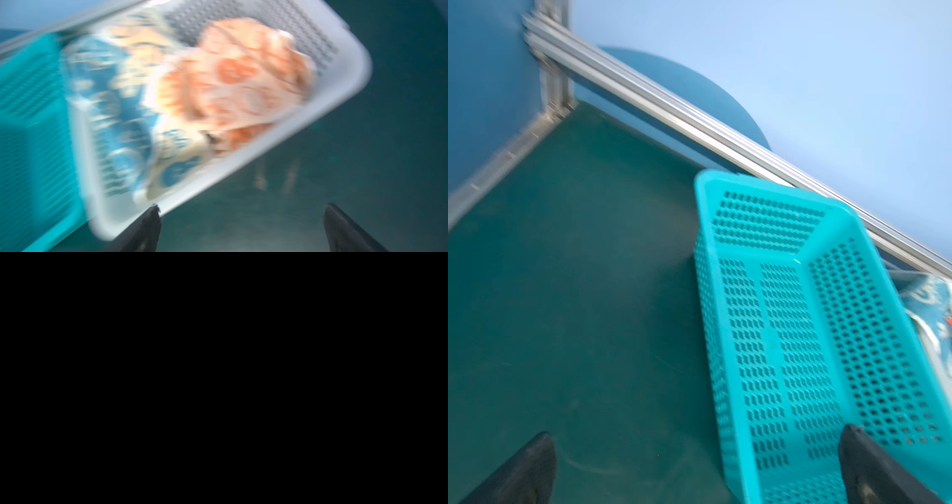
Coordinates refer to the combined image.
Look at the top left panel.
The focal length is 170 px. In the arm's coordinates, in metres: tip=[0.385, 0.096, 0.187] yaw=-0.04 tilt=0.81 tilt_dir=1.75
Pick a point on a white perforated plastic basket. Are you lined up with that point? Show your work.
White perforated plastic basket: pixel (353, 67)
Spot straight below the gripper: (260, 194)
Error right in the picture ~ 0.112 m
Error up in the picture ~ 0.125 m
Picture right, in the arm's axes = (cos(yaw), sin(yaw)) = (cos(-0.04), sin(-0.04)) = (0.999, -0.040)
Picture up, in the arm's axes = (-sin(yaw), cos(yaw)) = (0.040, 0.999)
Move = error right * picture right + error up * picture up = 0.112 * (0.999, -0.040) + 0.125 * (0.040, 0.999) = (0.117, 0.120) m
Goal = tip + move = (0.385, 0.096) + (0.117, 0.120) = (0.502, 0.216) m
Length of the move = sqrt(0.117**2 + 0.120**2) = 0.168 m
Lined up (within 0.02 m)? 0.168 >= 0.02, so no
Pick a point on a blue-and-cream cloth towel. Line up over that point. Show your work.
Blue-and-cream cloth towel: pixel (107, 105)
Spot straight below the gripper: (260, 194)
Error right in the picture ~ -0.205 m
Error up in the picture ~ 0.116 m
Picture right, in the arm's axes = (cos(yaw), sin(yaw)) = (cos(-0.04), sin(-0.04)) = (0.999, -0.040)
Picture up, in the arm's axes = (-sin(yaw), cos(yaw)) = (0.040, 0.999)
Move = error right * picture right + error up * picture up = -0.205 * (0.999, -0.040) + 0.116 * (0.040, 0.999) = (-0.200, 0.124) m
Goal = tip + move = (0.385, 0.096) + (-0.200, 0.124) = (0.185, 0.220) m
Length of the move = sqrt((-0.200)**2 + 0.124**2) = 0.235 m
Already lined up (within 0.02 m)? 0.235 >= 0.02, so no
